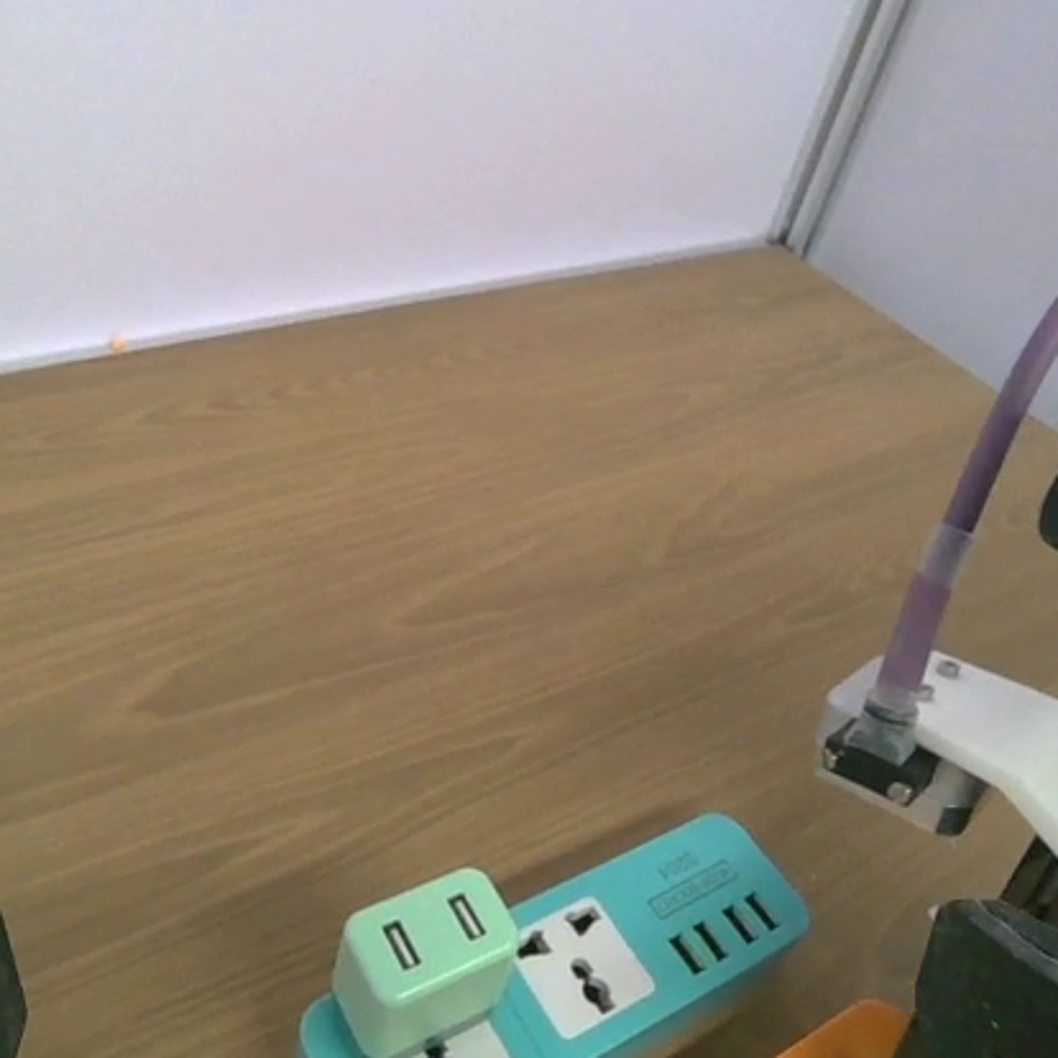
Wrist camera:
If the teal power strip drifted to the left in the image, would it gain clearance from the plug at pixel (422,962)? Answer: No.
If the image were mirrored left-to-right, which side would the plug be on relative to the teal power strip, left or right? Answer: Right.
